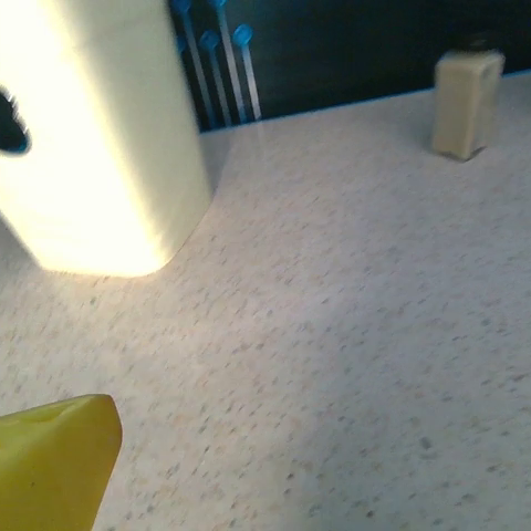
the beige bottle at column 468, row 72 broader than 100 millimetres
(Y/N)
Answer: N.
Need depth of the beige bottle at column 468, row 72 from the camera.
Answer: ~33.8 centimetres.
